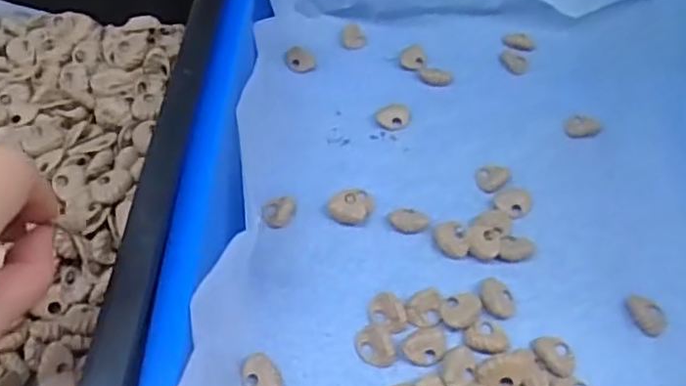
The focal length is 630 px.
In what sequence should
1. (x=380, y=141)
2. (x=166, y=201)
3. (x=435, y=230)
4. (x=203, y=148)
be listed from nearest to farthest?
(x=166, y=201), (x=203, y=148), (x=435, y=230), (x=380, y=141)

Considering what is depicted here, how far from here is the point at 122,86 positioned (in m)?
0.38

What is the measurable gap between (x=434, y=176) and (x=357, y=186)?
49mm

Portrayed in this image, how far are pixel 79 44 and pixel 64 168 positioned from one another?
3.75 inches

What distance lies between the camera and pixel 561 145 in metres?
0.42

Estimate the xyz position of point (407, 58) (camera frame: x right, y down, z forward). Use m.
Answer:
(0.047, -0.098, 0.458)

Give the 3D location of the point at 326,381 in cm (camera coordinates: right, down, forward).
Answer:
(-0.9, 9.7, 32.2)

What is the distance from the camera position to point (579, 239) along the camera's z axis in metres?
0.38

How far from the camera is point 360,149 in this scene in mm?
412

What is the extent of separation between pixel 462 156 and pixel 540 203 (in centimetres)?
5.7

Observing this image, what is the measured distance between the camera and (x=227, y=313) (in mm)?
335

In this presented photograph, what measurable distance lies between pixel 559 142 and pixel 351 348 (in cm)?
19.9

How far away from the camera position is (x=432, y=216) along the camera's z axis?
1.249 ft

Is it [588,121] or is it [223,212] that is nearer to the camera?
[223,212]

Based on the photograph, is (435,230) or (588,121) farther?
(588,121)

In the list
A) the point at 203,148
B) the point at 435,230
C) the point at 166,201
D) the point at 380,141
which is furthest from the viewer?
the point at 380,141

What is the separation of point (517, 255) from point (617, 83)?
0.16 m

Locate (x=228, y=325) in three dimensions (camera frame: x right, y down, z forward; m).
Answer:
(-0.061, 0.071, 0.331)

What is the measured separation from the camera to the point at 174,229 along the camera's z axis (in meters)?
0.29

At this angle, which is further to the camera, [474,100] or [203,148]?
[474,100]

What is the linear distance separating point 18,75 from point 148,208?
0.18 m

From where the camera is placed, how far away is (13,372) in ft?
1.00

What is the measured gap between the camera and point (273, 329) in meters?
0.34
